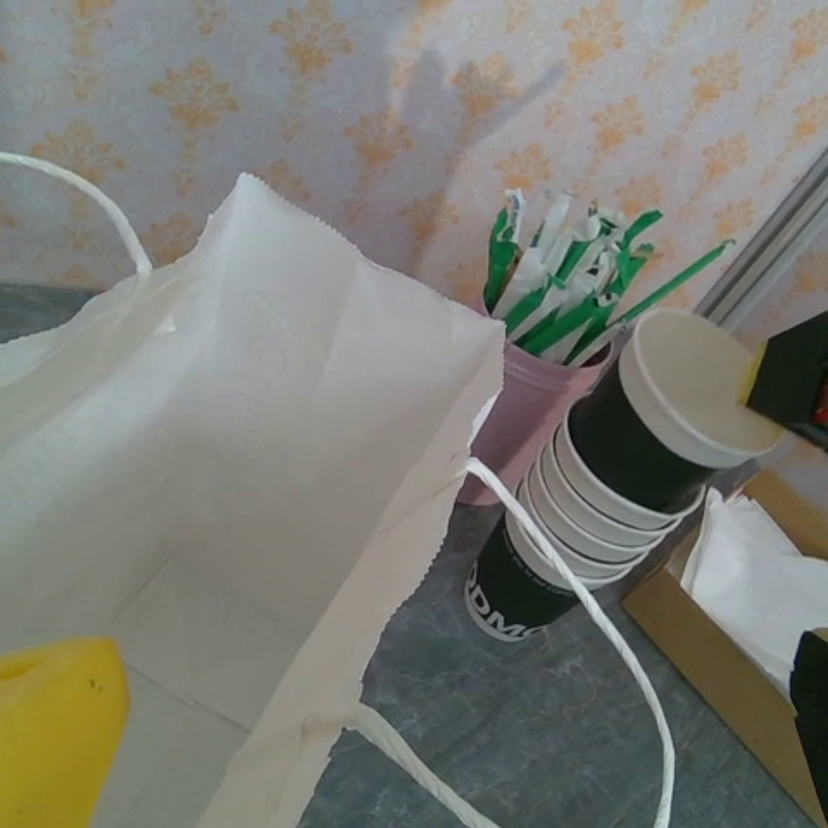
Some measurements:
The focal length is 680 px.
quick check: the bag at pixel <250, 432> left or right of the tool tip
Return JSON.

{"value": "left"}

